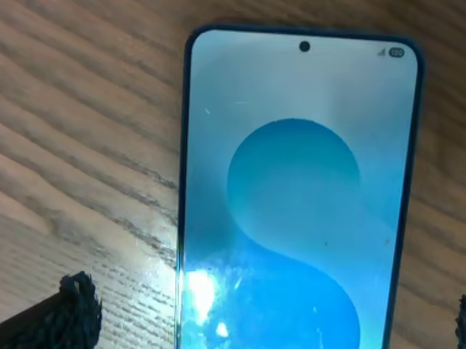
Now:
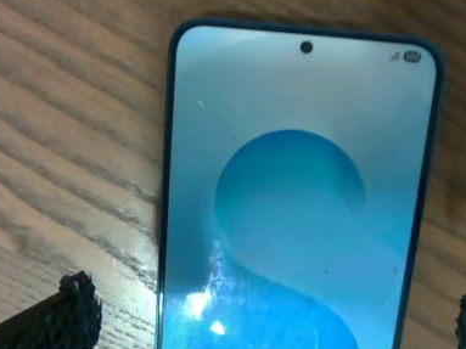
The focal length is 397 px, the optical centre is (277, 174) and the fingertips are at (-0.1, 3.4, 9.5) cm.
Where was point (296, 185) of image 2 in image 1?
[298, 168]
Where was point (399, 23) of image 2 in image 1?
[385, 24]
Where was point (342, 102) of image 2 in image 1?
[337, 93]
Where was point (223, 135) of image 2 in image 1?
[233, 125]
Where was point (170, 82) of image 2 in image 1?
[186, 80]
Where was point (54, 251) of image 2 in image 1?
[83, 232]
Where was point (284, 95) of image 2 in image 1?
[286, 88]
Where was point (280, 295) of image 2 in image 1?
[286, 265]
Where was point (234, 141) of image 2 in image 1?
[243, 130]
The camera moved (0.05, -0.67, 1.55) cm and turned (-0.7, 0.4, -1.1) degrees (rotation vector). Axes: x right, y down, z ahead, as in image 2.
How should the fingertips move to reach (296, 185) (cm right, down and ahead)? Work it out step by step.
Same point in image 1: (298, 168)
Lens distortion: small
Corrected for the turn = (298, 168) rotated by (0.7, -0.4, 1.1) degrees = (295, 164)
Shift in y = 164 − 185 = -21 px
Pixels from centre = 164 − 174 = -10 px
Depth = (focal length × move down − pixels from centre × move ahead) / shift = (397 × (-0.67) − (-10) × 1.55) / (-21) = (-265.99 − (-15.5)) / (-21) = -250.49 / (-21) = 11.9 cm
Right of the camera = (x − centre x) × depth / focal length = (296 − 277) × 11.9 / 397 = 0.6 cm
Down from the camera = (y − centre y) × depth / focal length = (185 − 174) × 11.9 / 397 = 0.3 cm
Offset = (right, down, depth) − fingertips = (0.6, 0.3, 11.9) − (-0.1, 3.4, 9.5) = (0.7, -3.1, 2.4) cm
Between the fingers? no
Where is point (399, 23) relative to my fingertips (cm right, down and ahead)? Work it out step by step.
Same point in image 1: (385, 24)
Lens distortion: small
Corrected for the turn = (385, 24) rotated by (0.7, -0.4, 1.1) degrees = (385, 21)
Shift in x = 385 − 399 = -14 px
Pixels from centre = 385 − 277 = 108 px
Depth = (focal length × move right − pixels from centre × move ahead) / shift = (397 × 0.05 − 108 × 1.55) / (-14) = (19.85 − 167.4) / (-14) = -147.55 / (-14) = 10.5 cm
Right of the camera = (x − centre x) × depth / focal length = (399 − 277) × 10.5 / 397 = 3.2 cm
Down from the camera = (y − centre y) × depth / focal length = (23 − 174) × 10.5 / 397 = -4.0 cm
Offset = (right, down, depth) − fingertips = (3.2, -4.0, 10.5) − (-0.1, 3.4, 9.5) = (3.3, -7.4, 1.0) cm
Between the fingers? no
